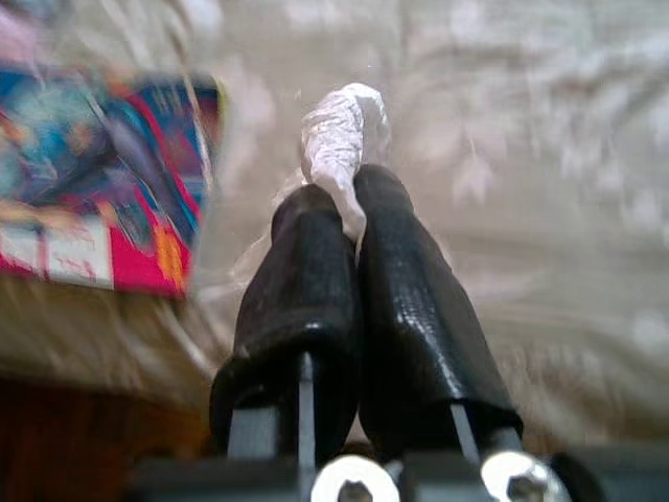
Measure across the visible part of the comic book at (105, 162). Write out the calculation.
True size ≈ 15.3 cm
Opposite edges: (96, 285), (113, 74)
Apparent size = sqrt((113 - 96)^2 + (285 - 74)^2) = 212 px
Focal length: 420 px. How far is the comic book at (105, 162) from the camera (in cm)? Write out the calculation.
Distance from the camera = focal length * true size / apparent size = 420 * 15.3 / 212 = 30.3 cm
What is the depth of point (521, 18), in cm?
32.0
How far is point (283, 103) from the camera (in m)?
0.312
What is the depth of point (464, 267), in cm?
28.0
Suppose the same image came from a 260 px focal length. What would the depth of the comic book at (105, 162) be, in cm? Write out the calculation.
Distance from the camera = focal length * true size / apparent size = 260 * 15.3 / 212 = 18.8 cm
